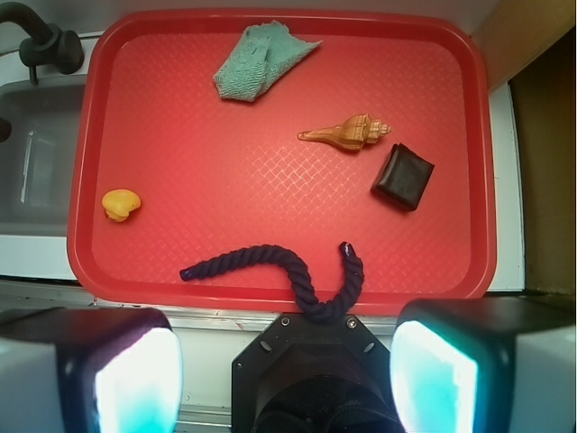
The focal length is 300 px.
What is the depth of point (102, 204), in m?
0.303
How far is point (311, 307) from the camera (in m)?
0.262
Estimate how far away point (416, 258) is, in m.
0.288
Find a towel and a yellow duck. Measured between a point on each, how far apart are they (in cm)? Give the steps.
Towel: at (257, 59), depth ≈ 30.2 cm
Yellow duck: at (120, 204), depth ≈ 28.3 cm
Gap across the image ≈ 20.0 cm
Depth gap = 30.2 − 28.3 = 1.9 cm
Total distance = √(gap across the image² + depth gap²) = √(20.0² + 1.9²) = 20.1 cm
